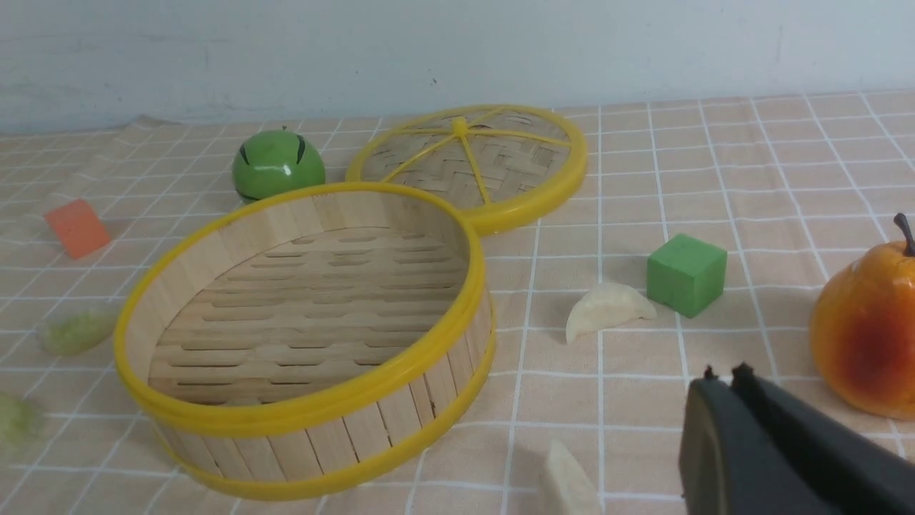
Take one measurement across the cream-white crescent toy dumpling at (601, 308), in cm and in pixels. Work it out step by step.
Real span ≈ 5.0 cm
Edge pixels: (568, 318), (643, 296)
Span in the image = sqrt((643 - 568)^2 + (318 - 296)^2) = 78 px
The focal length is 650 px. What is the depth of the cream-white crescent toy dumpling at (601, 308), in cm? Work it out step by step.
Distance = focal length * real span / span in the image = 650 * 5.0 / 78 = 41.7 cm
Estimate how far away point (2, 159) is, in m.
0.825
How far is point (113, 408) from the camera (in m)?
0.429
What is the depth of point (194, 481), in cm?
37.1
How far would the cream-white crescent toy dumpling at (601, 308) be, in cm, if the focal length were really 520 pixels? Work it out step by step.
Distance = focal length * real span / span in the image = 520 * 5.0 / 78 = 33.3 cm
